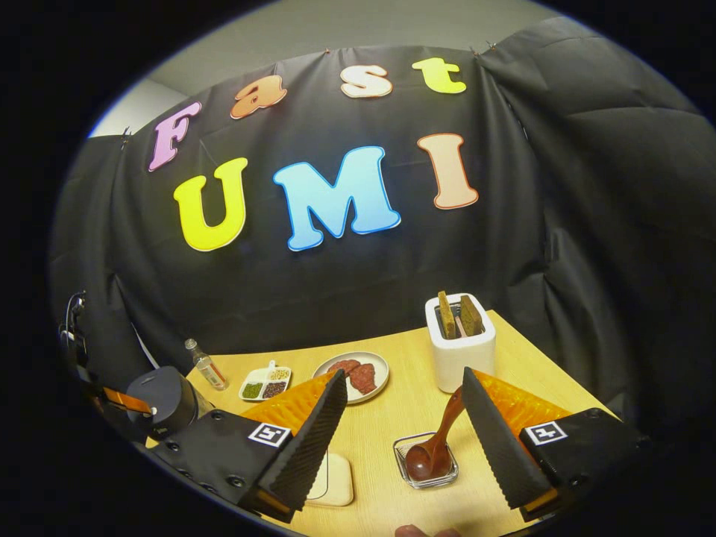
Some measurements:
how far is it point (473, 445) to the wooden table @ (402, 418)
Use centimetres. 17.1 cm
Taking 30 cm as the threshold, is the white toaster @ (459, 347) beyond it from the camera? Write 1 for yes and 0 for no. 1
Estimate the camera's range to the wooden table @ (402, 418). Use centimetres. 40.7 cm
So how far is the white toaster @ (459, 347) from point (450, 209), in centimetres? 58.4 cm
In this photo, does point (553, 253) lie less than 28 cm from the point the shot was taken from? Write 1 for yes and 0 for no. 0
